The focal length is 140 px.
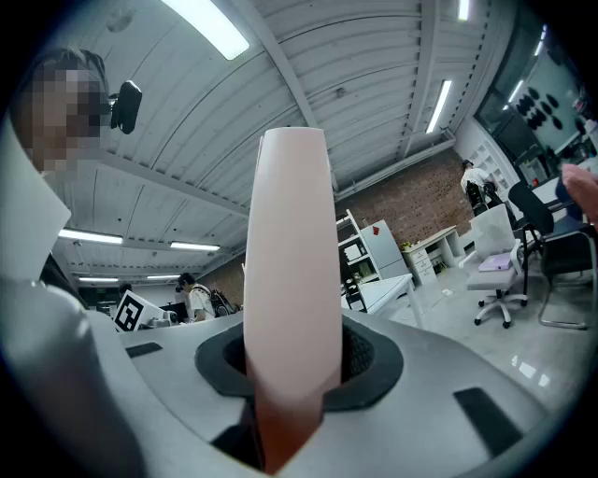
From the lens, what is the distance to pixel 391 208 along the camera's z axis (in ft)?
10.275

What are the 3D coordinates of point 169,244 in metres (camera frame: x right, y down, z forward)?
(-3.362, 0.171, 2.857)

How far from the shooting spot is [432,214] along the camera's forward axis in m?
2.728

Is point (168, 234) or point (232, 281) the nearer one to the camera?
point (168, 234)

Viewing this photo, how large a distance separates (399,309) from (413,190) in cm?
342.8

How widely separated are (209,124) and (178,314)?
23.643 ft

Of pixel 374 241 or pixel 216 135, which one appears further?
pixel 374 241

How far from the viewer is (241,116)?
1.289m

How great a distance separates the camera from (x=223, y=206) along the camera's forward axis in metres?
2.420

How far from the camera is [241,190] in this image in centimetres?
251.1

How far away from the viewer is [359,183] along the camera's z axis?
10.004 feet

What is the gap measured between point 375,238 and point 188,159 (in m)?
3.394

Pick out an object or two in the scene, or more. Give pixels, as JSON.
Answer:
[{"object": "folder", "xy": [291, 271]}]

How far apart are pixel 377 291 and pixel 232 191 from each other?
8.826 feet

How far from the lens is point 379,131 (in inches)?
85.01

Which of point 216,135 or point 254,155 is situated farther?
point 254,155

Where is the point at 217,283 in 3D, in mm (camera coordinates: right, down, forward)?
(-3307, 1821, 4989)

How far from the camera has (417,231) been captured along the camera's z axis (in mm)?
2846
